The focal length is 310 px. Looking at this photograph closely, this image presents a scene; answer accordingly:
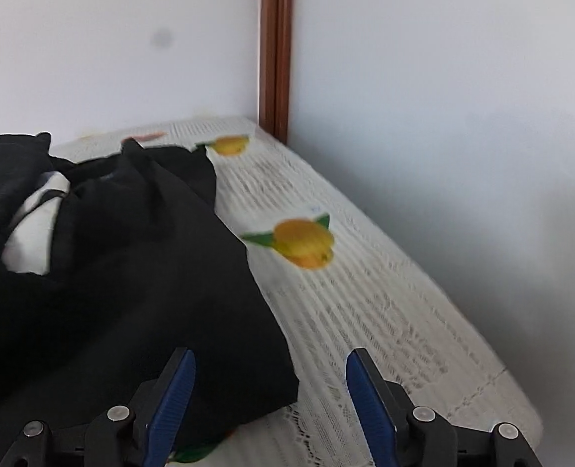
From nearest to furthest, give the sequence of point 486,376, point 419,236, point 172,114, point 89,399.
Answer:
point 89,399 < point 486,376 < point 419,236 < point 172,114

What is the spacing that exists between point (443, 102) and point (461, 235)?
146mm

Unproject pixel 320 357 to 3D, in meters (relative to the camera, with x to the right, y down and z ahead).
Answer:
(0.020, 0.073, 0.170)

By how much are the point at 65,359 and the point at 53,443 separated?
81 millimetres

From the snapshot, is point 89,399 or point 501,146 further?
point 501,146

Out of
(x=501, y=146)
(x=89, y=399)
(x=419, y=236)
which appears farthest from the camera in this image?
(x=419, y=236)

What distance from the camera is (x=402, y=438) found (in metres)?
0.061

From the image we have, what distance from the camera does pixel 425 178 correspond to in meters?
0.335

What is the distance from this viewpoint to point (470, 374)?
0.162 metres

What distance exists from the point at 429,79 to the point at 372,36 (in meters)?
0.109

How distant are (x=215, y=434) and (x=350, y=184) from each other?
413mm

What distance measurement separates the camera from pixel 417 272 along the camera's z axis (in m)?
0.241

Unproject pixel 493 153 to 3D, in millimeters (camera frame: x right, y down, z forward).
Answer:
(200, -85, 245)

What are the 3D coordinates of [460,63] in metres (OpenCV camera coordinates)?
(0.177, -0.180, 0.243)

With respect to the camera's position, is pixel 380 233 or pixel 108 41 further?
pixel 108 41

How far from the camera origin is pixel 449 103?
0.272m

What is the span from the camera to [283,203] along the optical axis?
0.321 metres

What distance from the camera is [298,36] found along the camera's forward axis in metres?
0.471

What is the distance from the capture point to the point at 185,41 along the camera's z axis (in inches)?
18.81

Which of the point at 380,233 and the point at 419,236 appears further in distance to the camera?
the point at 419,236

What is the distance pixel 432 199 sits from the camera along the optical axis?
330mm

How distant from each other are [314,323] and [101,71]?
22.59 inches

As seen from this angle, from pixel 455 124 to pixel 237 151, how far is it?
12.03 inches
